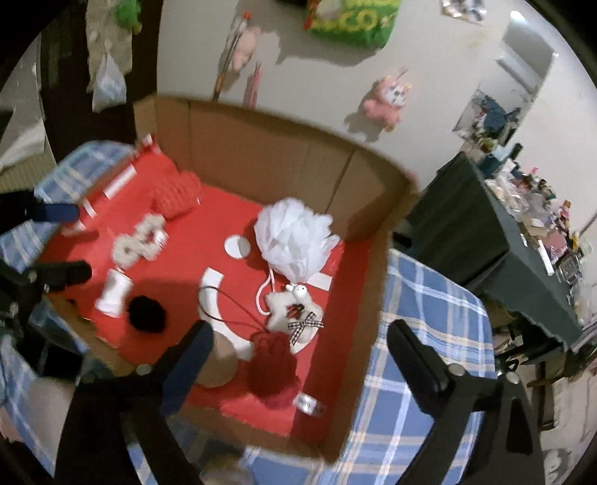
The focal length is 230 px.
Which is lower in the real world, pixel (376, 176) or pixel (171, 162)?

pixel (171, 162)

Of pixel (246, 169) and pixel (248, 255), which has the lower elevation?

pixel (248, 255)

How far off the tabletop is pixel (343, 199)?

65 mm

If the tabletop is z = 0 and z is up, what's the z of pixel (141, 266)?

0 mm

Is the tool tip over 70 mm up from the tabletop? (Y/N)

Y

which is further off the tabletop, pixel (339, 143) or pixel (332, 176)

pixel (339, 143)

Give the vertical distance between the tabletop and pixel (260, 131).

112 mm

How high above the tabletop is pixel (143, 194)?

21 mm

